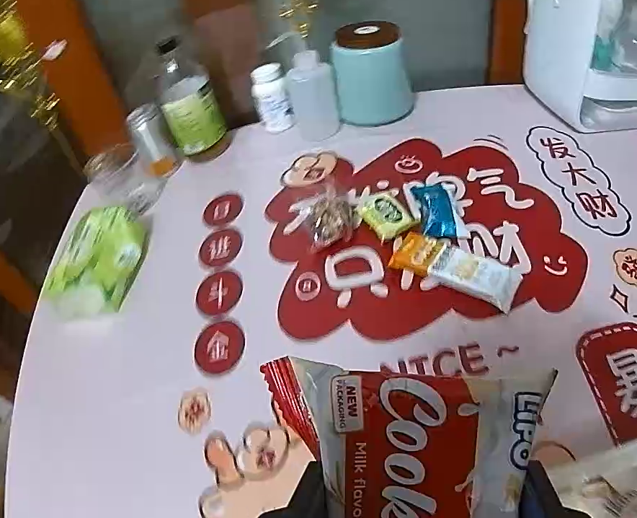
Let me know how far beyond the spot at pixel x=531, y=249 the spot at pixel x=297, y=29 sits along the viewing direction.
Around 0.190 m, I think.
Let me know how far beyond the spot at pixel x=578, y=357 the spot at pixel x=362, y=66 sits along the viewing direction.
Around 0.212 m, I think.
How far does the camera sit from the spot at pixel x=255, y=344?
Close to 0.413 m.
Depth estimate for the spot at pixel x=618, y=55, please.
It's about 0.459 m away.
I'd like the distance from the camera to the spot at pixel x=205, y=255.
Looks like 0.508 m.
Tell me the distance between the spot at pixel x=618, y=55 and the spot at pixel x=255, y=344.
Best guess: 0.583 m.
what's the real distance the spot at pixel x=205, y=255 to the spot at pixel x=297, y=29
approx 0.365 m
